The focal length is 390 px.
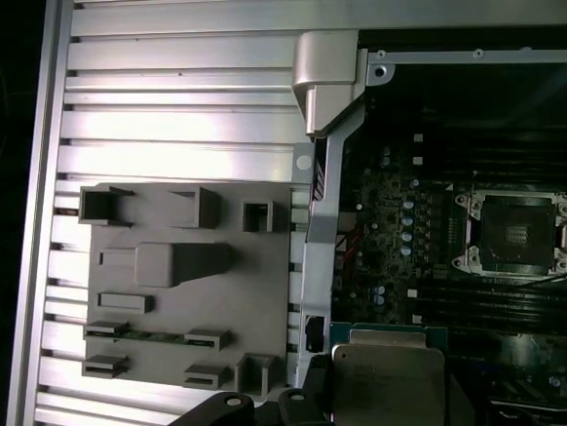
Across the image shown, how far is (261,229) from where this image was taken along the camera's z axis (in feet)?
1.144

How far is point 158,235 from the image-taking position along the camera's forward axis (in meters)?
0.376

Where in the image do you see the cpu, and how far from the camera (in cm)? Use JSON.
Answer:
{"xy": [389, 397], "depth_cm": 12.0}

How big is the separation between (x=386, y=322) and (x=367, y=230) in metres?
0.080

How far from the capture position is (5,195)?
131.8 cm

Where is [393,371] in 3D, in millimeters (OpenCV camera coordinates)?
(35, 51, 122)

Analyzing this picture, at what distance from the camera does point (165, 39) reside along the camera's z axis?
0.400 m

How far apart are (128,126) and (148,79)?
0.173 feet

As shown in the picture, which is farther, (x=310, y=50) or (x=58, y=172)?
(x=58, y=172)

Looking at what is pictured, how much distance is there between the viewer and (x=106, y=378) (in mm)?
358

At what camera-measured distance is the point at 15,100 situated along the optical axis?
1.327m

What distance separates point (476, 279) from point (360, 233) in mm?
101

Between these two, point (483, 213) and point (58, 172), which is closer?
point (483, 213)

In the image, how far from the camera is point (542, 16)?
332 mm

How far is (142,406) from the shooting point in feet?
1.220

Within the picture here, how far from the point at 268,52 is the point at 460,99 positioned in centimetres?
19.1

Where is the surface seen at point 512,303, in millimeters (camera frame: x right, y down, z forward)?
(185, 73, 308)
